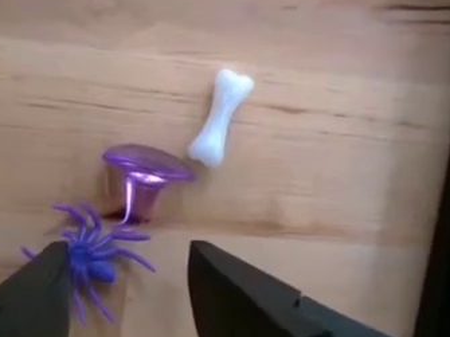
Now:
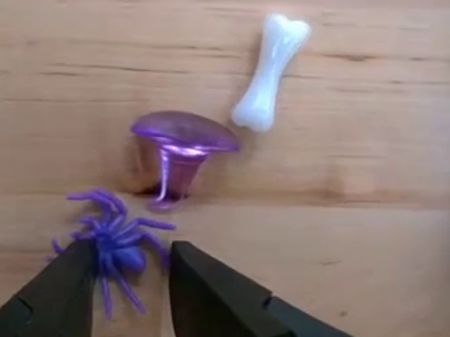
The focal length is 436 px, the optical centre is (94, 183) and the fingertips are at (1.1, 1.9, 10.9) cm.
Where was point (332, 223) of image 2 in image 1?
[274, 251]
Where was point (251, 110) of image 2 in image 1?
[205, 147]
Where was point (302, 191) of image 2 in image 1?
[248, 221]
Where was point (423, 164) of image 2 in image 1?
[348, 203]
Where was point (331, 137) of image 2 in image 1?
[271, 176]
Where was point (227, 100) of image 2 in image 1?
[185, 138]
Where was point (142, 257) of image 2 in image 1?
[114, 271]
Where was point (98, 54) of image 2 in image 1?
[77, 92]
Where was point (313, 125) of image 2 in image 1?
[256, 164]
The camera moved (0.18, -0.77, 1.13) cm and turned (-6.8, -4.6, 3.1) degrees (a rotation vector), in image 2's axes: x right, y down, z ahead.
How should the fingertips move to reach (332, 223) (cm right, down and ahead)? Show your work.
Same point in image 1: (274, 251)
Lens distortion: small
Corrected for the turn = (274, 251) rotated by (6.8, 4.6, -3.1) degrees = (317, 189)
Parallax in y = 189 - 223 = -34 px
Pixels from centre = 189 - 183 = 6 px
Depth = (focal length * move down - pixels from centre * move ahead) / parallax = (436 * (-0.77) - 6 * 1.13) / (-34) = (-335.72 - 6.78) / (-34) = -342.5 / (-34) = 10.1 cm
Right of the camera = (x - centre x) * depth / focal length = (332 - 94) * 10.1 / 436 = 5.5 cm
Down from the camera = (y - centre y) * depth / focal length = (223 - 183) * 10.1 / 436 = 0.9 cm
Offset = (right, down, depth) - fingertips = (5.5, 0.9, 10.1) - (1.1, 1.9, 10.9) = (4.4, -1.0, -0.8) cm
Would closing now pinch that exact spot? maybe
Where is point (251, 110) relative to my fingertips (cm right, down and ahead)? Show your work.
Same point in image 1: (205, 147)
Lens distortion: small
Corrected for the turn = (205, 147) rotated by (6.8, 4.6, -3.1) degrees = (242, 85)
Parallax in y = 85 - 110 = -25 px
Pixels from centre = 85 - 183 = -98 px
Depth = (focal length * move down - pixels from centre * move ahead) / parallax = (436 * (-0.77) - (-98) * 1.13) / (-25) = (-335.72 - (-110.74)) / (-25) = -224.98 / (-25) = 9.0 cm
Right of the camera = (x - centre x) * depth / focal length = (251 - 94) * 9.0 / 436 = 3.2 cm
Down from the camera = (y - centre y) * depth / focal length = (110 - 183) * 9.0 / 436 = -1.5 cm
Offset = (right, down, depth) - fingertips = (3.2, -1.5, 9.0) - (1.1, 1.9, 10.9) = (2.1, -3.4, -1.9) cm
Would closing now pinch that exact spot? no
